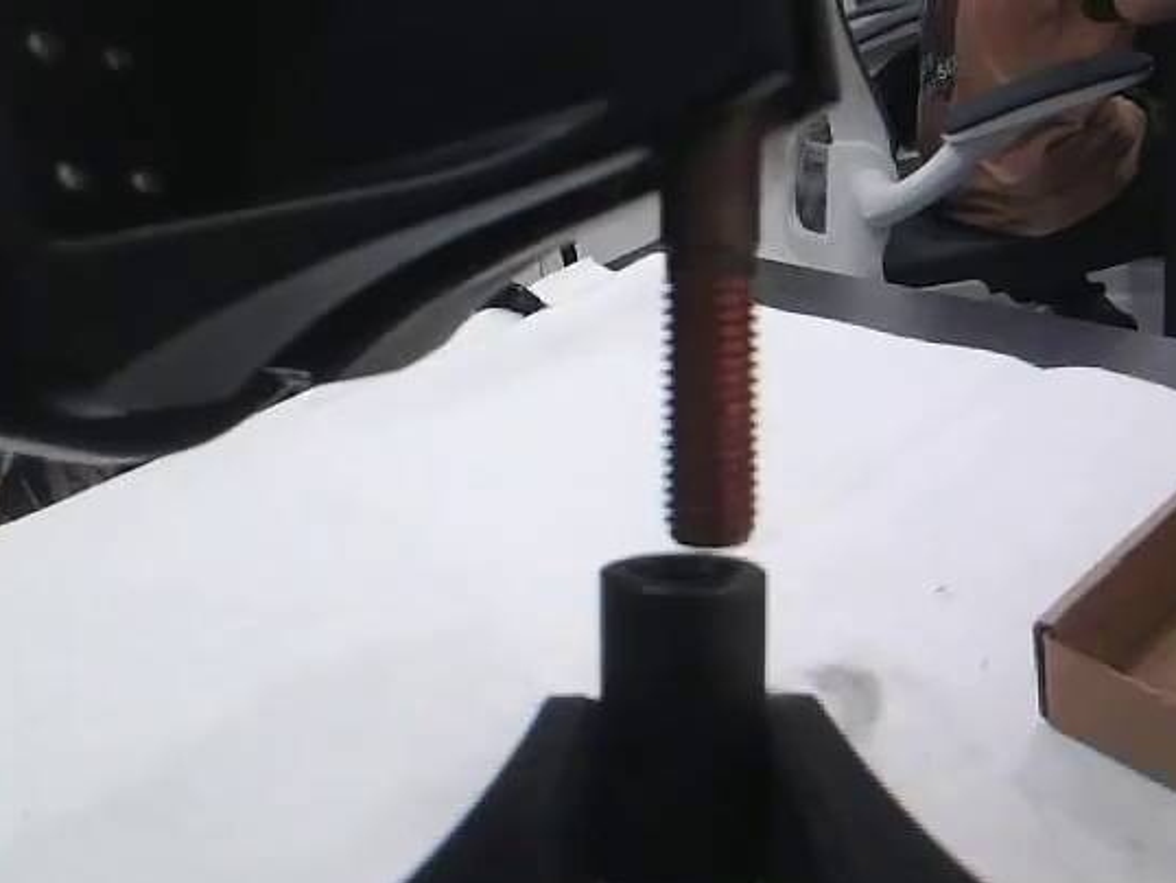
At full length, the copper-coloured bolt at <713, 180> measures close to 4.3 cm.
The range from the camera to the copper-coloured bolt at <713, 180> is 9.8 cm.
